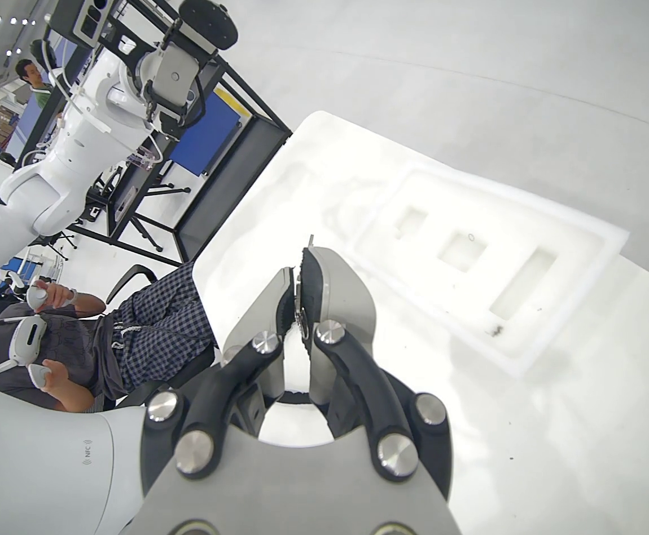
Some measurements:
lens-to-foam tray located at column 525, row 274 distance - 33.6 cm.
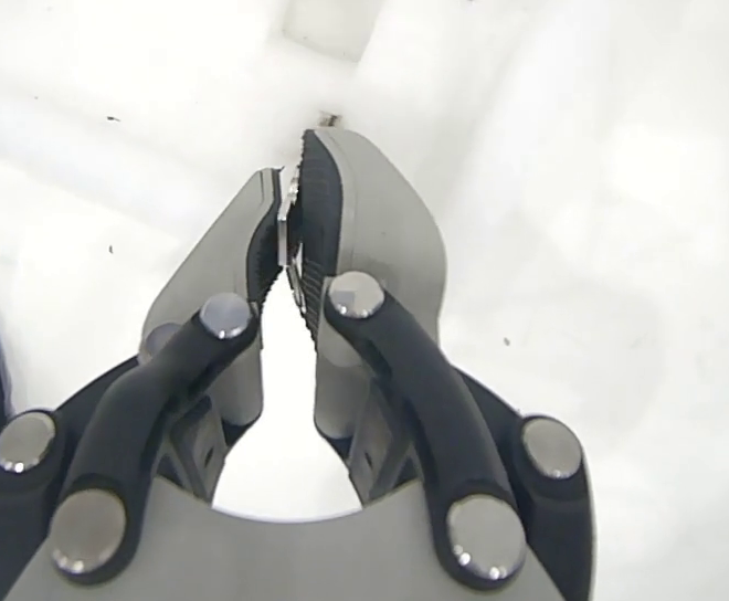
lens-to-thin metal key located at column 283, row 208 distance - 11.4 cm.
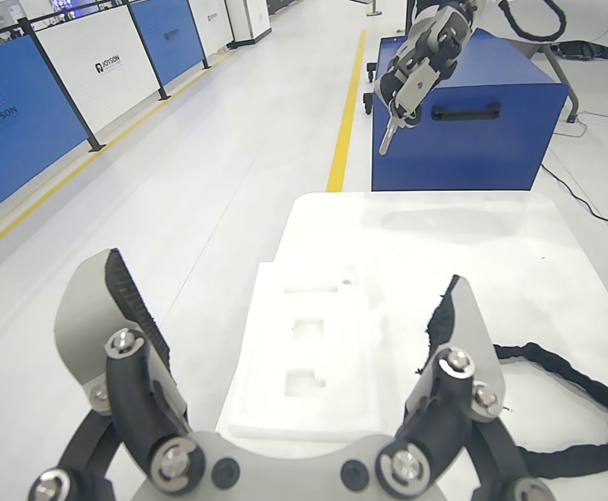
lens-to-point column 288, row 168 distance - 215.8 cm.
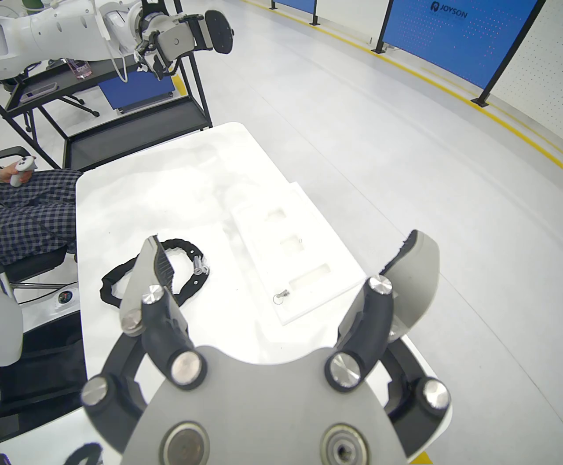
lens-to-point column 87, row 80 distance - 77.3 cm.
